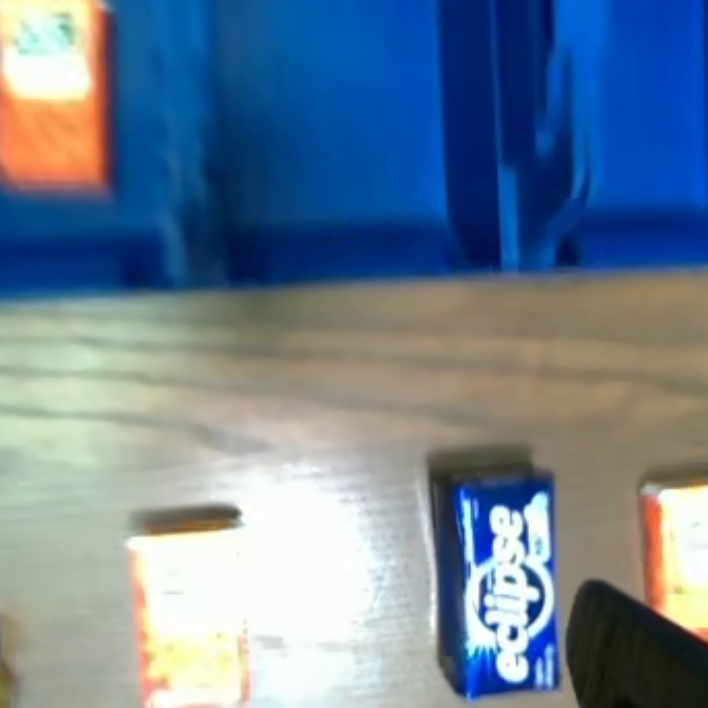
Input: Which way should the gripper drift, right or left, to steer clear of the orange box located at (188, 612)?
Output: right
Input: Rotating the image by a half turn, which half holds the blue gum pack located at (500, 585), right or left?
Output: left
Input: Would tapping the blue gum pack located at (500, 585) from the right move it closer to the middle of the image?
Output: yes
